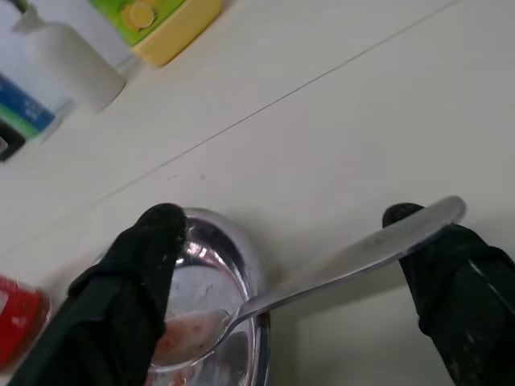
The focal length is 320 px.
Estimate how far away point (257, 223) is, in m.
0.165
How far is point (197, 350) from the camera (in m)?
0.134
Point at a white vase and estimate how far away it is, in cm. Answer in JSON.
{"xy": [58, 50], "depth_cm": 42.0}
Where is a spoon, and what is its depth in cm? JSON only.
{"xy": [191, 337], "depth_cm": 14.2}
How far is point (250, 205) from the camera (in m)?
0.176
